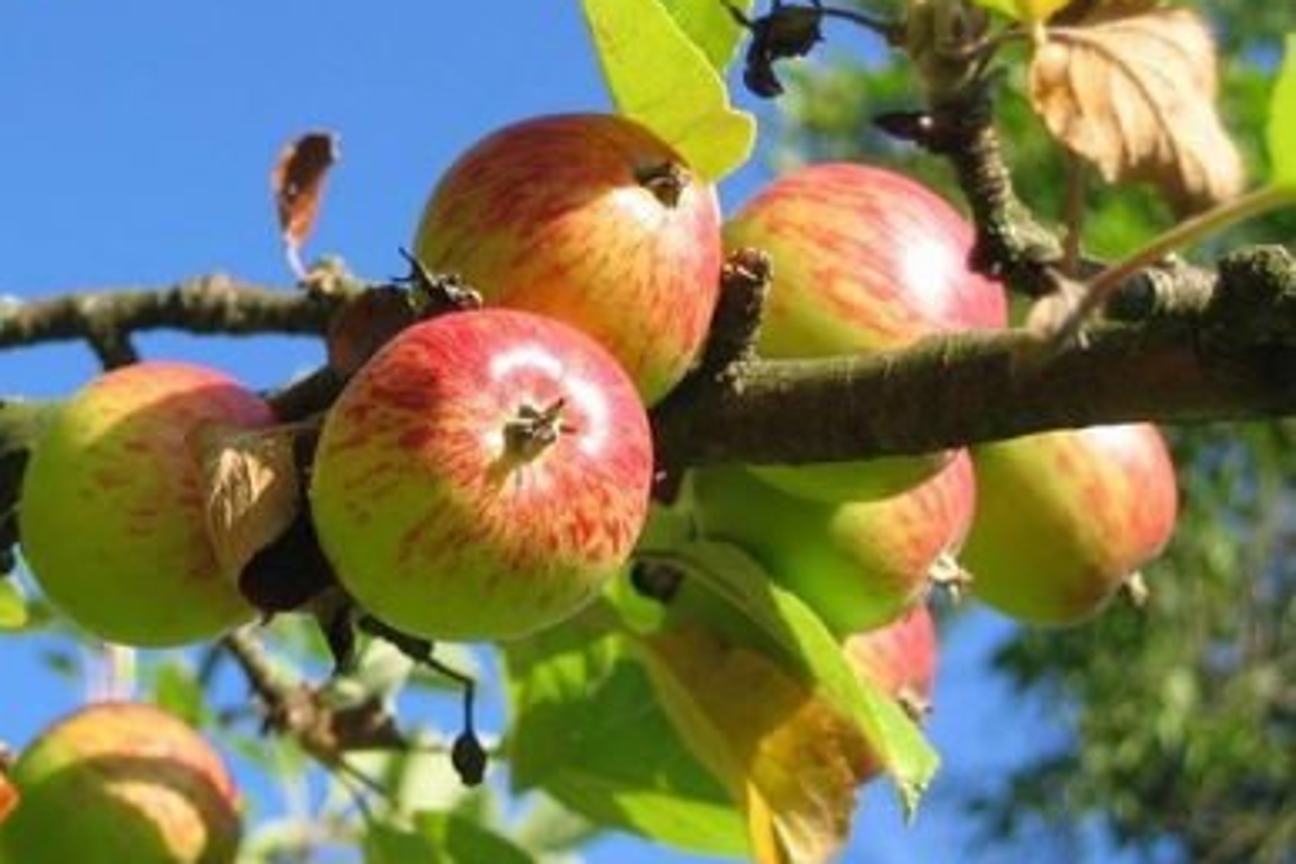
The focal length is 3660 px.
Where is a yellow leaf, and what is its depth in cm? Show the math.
Location: (761, 745)
Edge pixels: (674, 631), (838, 848)
Span in the image = √((838 − 674)² + (848 − 631)²) = 272 px
Real span ≈ 6.1 cm
Depth = focal length × real span ÷ span in the image = 3660 × 6.1 ÷ 272 = 82.1 cm
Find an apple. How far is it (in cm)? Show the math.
Location: (480, 477)
Edge pixels: (339, 581), (624, 373)
Span in the image = √((624 − 339)² + (581 − 373)²) = 353 px
Real span ≈ 6.4 cm
Depth = focal length × real span ÷ span in the image = 3660 × 6.4 ÷ 353 = 66.4 cm
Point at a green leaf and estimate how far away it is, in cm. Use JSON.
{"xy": [644, 38], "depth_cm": 70.6}
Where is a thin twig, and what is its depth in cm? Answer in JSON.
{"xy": [61, 326], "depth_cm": 94.2}
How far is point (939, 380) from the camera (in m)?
0.664
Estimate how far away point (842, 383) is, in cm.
68.4
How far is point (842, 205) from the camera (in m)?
0.780
